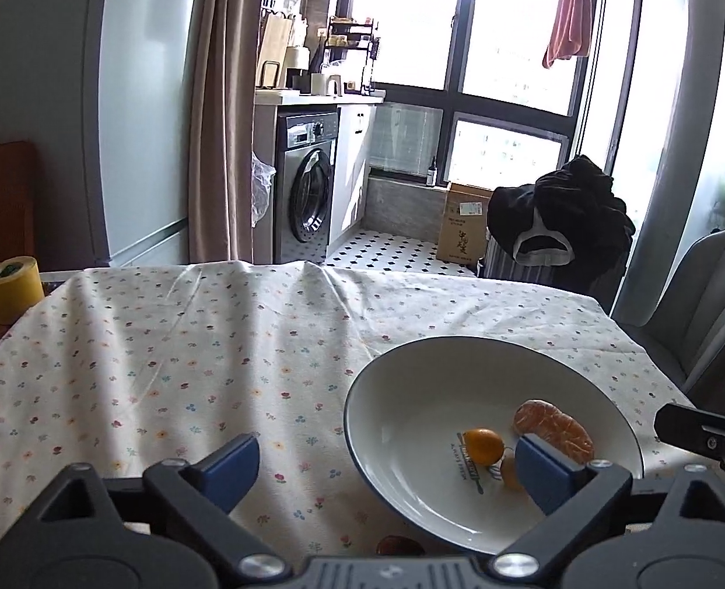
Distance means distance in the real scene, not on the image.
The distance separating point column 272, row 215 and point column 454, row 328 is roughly 133 cm.
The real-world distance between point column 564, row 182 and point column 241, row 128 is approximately 98 cm.
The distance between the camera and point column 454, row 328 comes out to 44 cm.
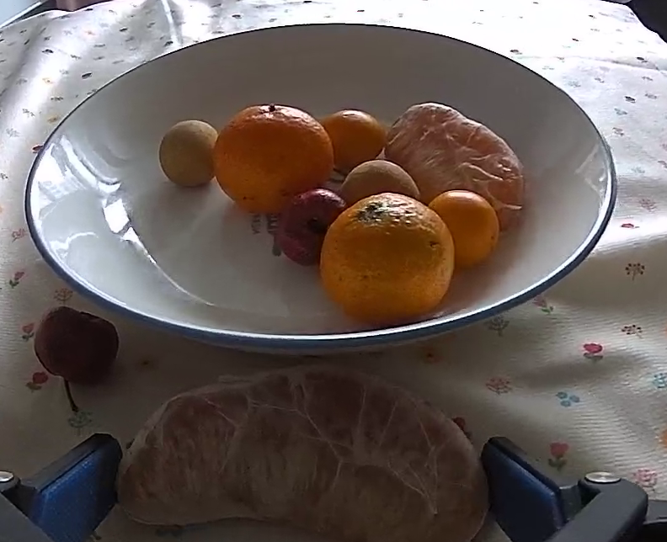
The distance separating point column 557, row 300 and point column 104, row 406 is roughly 15 cm.
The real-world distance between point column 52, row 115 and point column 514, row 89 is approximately 24 cm.
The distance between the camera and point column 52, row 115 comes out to 32 cm.
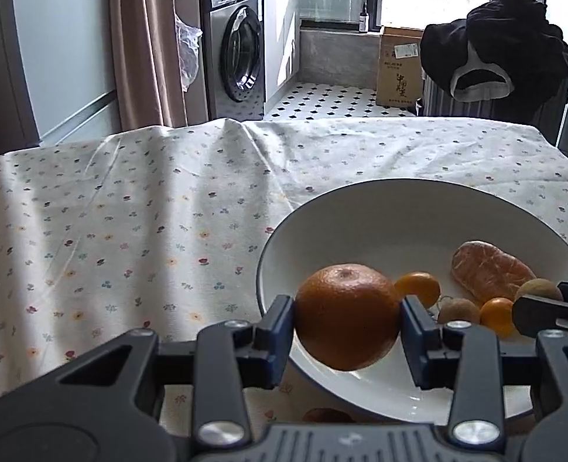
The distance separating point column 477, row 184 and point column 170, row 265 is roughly 29 cm.
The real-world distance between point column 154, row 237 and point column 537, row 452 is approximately 31 cm.
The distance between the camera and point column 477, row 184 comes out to 39 cm.
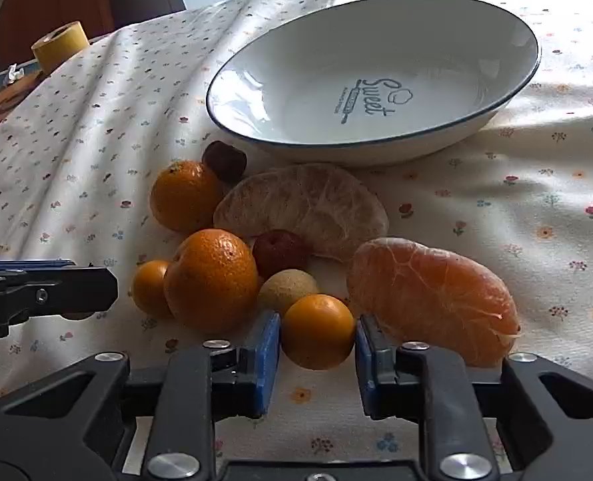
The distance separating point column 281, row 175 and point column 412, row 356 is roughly 16 cm.
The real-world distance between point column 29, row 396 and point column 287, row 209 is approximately 17 cm.
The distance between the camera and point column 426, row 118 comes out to 28 cm.
